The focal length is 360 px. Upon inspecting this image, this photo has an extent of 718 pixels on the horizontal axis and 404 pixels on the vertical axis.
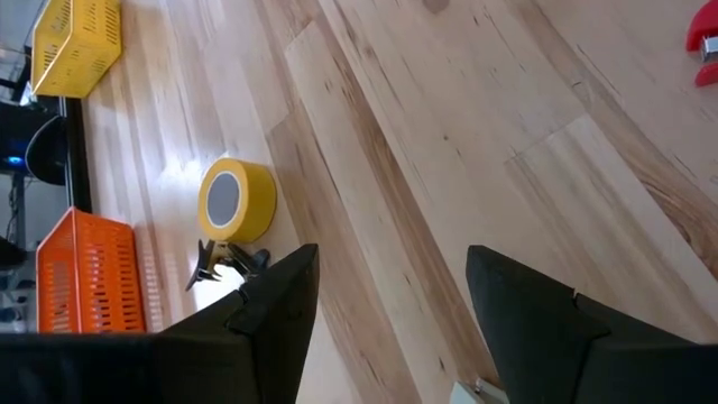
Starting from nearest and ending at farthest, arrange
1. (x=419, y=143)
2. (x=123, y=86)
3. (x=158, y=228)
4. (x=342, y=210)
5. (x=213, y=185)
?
(x=419, y=143), (x=342, y=210), (x=213, y=185), (x=158, y=228), (x=123, y=86)

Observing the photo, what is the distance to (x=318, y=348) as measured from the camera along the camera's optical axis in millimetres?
229

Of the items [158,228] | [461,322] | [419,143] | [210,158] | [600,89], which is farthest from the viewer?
[158,228]

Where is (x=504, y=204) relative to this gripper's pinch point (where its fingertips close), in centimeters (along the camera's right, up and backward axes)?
(5.7, 2.0, -6.3)

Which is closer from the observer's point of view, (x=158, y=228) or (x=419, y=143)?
(x=419, y=143)

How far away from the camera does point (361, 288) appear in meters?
0.215

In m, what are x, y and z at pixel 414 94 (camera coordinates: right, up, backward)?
(0.030, 0.063, -0.207)

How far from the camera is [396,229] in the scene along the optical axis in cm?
20.5

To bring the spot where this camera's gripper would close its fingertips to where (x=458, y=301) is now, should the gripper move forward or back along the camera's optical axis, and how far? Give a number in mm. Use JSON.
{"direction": "forward", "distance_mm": 71}

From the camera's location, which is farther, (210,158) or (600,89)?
(210,158)

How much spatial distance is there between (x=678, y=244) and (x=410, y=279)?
0.114m

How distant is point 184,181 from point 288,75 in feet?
0.504

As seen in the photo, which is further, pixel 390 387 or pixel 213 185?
pixel 213 185

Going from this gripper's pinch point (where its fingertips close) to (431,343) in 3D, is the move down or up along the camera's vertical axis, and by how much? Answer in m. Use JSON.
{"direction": "down", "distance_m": 0.052}

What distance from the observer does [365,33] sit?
233mm

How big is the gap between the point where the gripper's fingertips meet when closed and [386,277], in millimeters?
99

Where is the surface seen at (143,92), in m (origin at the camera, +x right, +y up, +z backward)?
(-0.254, 0.132, -0.419)

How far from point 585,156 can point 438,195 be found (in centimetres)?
6.9

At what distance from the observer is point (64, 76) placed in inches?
18.46

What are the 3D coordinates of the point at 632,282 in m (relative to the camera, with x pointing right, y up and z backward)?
(0.106, -0.030, -0.141)

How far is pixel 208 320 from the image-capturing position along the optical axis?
0.063m

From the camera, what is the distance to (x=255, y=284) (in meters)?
0.079

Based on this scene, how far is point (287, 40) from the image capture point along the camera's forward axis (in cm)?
27.7

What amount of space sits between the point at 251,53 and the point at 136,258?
0.831 feet

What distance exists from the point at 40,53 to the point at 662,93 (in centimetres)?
69.7

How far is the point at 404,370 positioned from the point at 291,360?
131 mm

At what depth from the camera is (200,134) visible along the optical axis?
0.337 m
